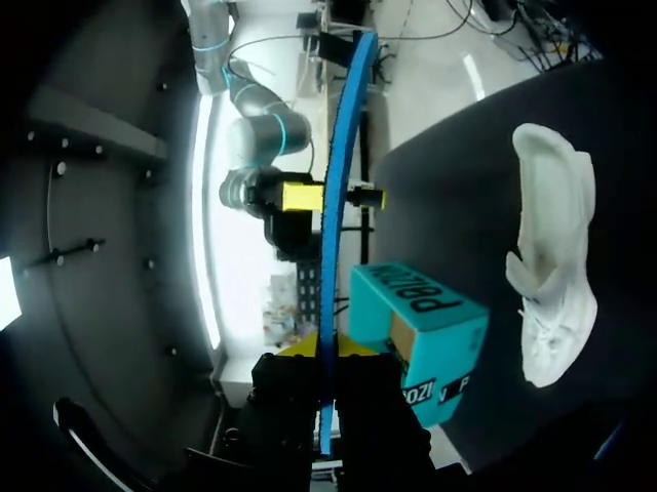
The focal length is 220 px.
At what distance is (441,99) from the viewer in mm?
1236

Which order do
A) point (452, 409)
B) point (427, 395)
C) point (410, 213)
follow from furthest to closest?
point (410, 213), point (452, 409), point (427, 395)

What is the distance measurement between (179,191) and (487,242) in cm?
337.2

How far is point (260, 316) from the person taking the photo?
3.271m

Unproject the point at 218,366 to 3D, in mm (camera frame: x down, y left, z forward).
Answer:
(2039, 1957, 3088)

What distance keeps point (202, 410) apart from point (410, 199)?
3.865 m

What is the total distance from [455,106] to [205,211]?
3325mm

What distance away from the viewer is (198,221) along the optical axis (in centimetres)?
261.2

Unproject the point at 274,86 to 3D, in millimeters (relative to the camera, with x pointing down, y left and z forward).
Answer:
(-2588, 848, 2599)

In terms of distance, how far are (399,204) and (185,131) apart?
3.331 meters

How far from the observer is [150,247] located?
240.1 cm

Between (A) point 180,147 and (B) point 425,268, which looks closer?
(B) point 425,268

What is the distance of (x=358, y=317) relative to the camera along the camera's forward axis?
680 millimetres

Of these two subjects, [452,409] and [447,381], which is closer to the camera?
[447,381]

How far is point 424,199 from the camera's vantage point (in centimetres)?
49.8

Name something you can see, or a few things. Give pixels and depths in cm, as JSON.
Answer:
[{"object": "insole", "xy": [331, 236], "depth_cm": 8.5}]

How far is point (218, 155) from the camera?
2.732 metres

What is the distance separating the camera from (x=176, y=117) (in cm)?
224.7
